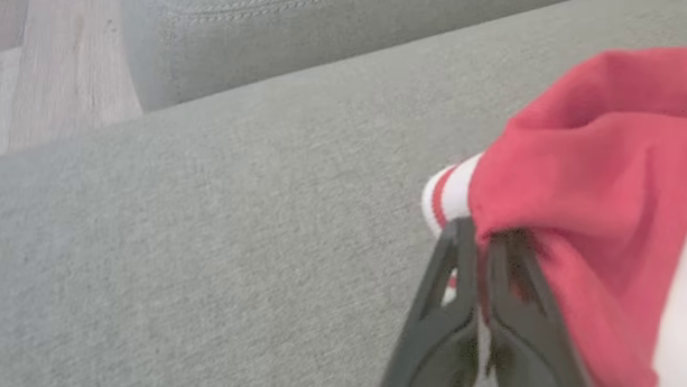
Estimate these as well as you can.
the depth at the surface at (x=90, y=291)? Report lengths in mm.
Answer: about 227 millimetres
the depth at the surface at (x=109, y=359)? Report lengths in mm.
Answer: about 206 millimetres
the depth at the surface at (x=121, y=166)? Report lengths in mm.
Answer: about 280 millimetres
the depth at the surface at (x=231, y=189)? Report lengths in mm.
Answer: about 249 millimetres
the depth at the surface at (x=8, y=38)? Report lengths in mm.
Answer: about 1087 millimetres
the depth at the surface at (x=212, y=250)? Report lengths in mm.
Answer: about 228 millimetres
